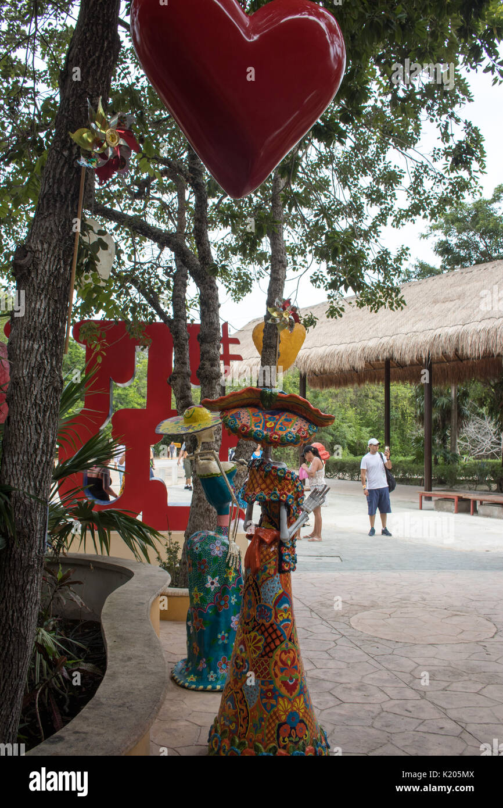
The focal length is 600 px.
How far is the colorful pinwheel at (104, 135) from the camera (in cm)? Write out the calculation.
Endpoints: (132, 118), (95, 173)
Physical size ≈ 21.2 cm
Size in the image = √((132 − 95)² + (173 − 118)²) = 66 px
Distance from the camera = focal length × physical size ÷ size in the image = 600 × 21.2 ÷ 66 = 192.7 cm
